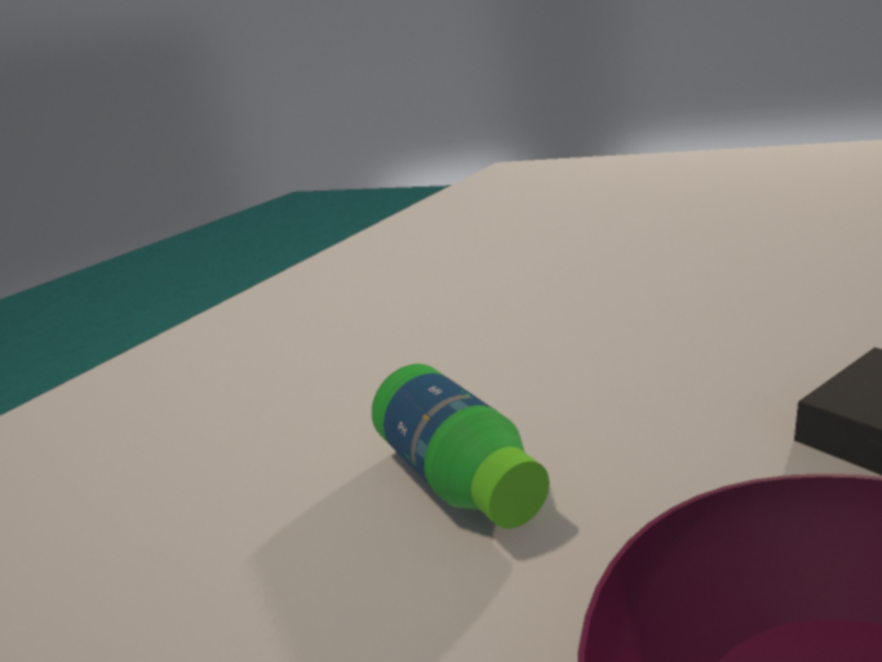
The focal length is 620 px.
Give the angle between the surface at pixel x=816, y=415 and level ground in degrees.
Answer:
89
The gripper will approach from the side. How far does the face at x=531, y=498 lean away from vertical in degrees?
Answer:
0
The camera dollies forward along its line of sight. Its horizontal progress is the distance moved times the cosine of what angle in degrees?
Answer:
24
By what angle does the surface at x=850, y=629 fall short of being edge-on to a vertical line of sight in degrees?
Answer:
90
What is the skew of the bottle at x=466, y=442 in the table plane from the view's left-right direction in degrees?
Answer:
60
